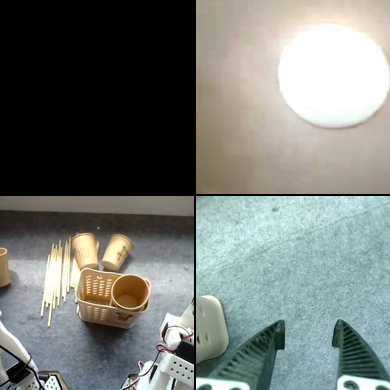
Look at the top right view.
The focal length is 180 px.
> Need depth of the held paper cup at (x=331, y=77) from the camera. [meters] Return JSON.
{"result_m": 0.084}
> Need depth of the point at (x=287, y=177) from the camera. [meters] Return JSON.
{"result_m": 0.079}
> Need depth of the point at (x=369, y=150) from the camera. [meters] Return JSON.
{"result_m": 0.082}
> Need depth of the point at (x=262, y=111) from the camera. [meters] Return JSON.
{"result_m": 0.085}
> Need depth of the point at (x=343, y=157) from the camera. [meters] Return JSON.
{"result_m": 0.082}
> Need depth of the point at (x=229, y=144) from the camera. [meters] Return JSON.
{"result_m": 0.080}
